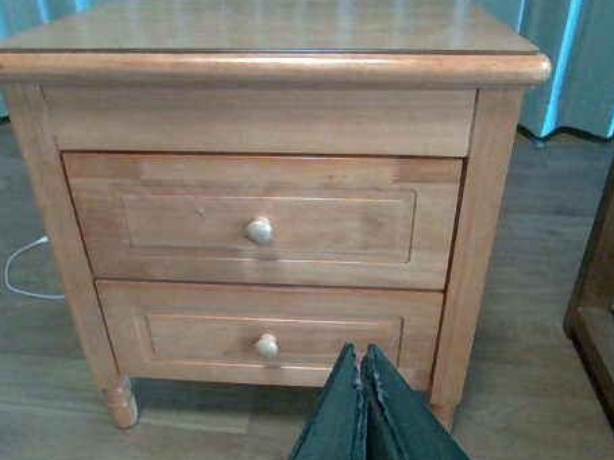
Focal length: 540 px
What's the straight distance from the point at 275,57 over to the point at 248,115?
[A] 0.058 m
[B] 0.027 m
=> A
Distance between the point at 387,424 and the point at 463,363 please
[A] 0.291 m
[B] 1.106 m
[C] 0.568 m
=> C
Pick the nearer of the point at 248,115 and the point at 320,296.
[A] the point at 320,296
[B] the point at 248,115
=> B
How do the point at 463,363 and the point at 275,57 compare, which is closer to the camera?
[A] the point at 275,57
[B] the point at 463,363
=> A
